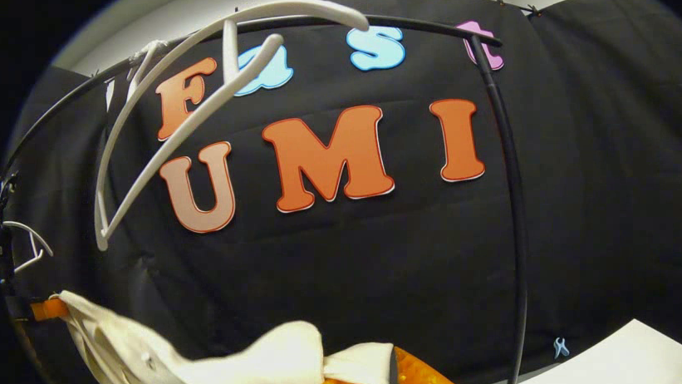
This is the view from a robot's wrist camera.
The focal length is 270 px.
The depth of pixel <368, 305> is 82 centimeters.
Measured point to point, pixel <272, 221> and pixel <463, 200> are 62 centimeters apart.
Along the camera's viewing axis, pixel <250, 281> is 85 centimeters out.
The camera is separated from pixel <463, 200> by 79 centimeters.
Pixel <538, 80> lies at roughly 76 centimeters from the camera.
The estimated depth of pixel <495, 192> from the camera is 78 centimeters.
